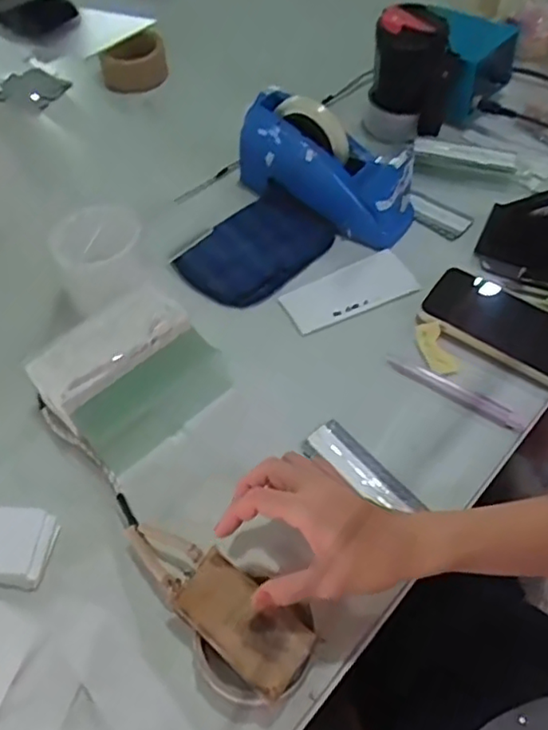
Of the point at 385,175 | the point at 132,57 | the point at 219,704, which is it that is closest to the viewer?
the point at 219,704

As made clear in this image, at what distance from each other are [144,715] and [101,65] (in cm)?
84.8

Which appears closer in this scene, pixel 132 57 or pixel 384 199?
pixel 384 199

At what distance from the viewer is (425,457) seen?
56.4cm

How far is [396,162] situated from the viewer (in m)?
0.661

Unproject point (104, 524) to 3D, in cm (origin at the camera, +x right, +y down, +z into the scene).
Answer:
(-14.3, 13.5, 52.4)

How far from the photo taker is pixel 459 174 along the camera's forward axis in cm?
76.6

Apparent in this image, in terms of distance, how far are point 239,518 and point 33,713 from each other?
19.3 centimetres

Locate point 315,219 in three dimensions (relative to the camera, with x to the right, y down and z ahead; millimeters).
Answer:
(48, -170, 718)

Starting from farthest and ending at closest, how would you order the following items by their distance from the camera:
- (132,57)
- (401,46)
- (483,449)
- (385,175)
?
(132,57), (401,46), (385,175), (483,449)

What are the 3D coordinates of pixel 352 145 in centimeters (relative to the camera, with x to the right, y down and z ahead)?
(8.9, -24.7, 69.1)

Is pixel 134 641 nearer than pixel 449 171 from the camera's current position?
Yes

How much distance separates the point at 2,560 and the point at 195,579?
0.165 meters

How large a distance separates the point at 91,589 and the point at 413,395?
1.104ft

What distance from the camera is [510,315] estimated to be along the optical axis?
64.2 cm

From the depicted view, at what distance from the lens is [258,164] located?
2.356 feet

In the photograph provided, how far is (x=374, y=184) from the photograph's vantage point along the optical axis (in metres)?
0.665

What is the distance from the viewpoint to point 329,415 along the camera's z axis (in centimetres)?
59.2

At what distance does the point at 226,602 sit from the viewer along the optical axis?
0.457m

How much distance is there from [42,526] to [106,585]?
7.4 centimetres

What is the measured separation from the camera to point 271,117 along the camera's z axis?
685 millimetres

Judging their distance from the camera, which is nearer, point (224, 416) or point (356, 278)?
point (224, 416)

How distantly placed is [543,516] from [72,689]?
1.169 ft
